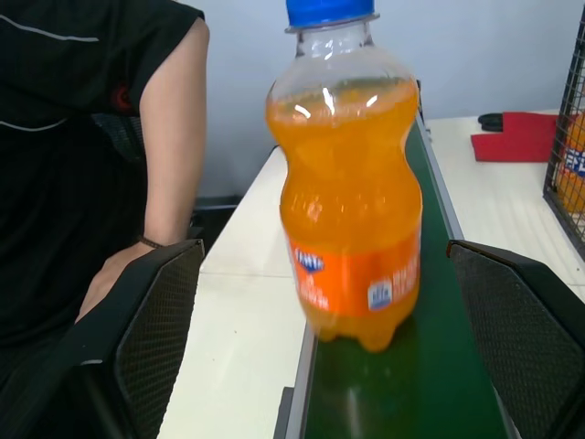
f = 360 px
1. How much further from the lens than the point at (397, 245) is the point at (95, 123)? No need to be exact.
48 centimetres
2. I'm checking: the bottle at (352, 209) further than 6 centimetres from the camera?
yes
3. Estimate depth: the point at (43, 112). No need to be exact.
49 centimetres
4. closest to cam between the point at (526, 262) and the point at (371, 255)?
the point at (526, 262)
5. Looking at this photo, would you say the point at (79, 59) is nearer to the camera than the point at (176, 320)?
no
